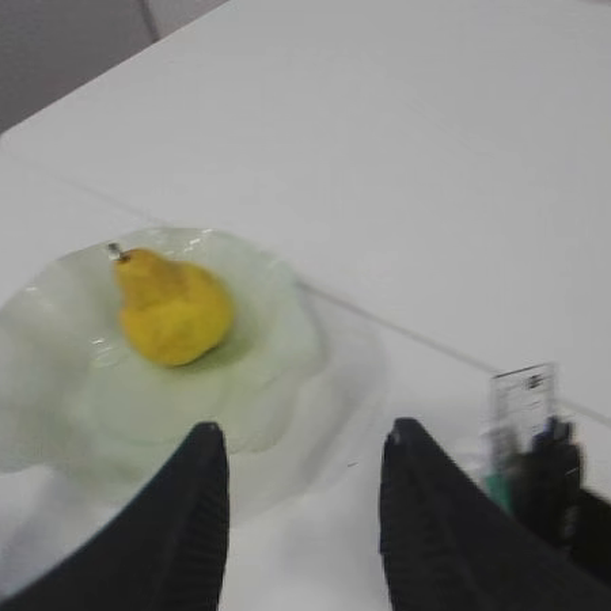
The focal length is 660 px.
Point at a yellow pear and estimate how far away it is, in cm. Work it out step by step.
Pixel: (170, 308)
Opposite edges: (119, 309), (229, 293)
Apparent size = √((229 - 119)² + (309 - 293)²) = 111 px
Actual size ≈ 7.2 cm
Distance = focal length · actual size / apparent size = 660 · 7.2 / 111 = 42.8 cm
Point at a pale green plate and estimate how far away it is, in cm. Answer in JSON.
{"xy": [48, 408], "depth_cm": 43.8}
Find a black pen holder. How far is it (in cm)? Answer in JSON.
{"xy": [608, 549], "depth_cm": 23.7}
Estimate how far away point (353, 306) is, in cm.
48.1
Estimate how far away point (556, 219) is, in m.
0.52
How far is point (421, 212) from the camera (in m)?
0.55
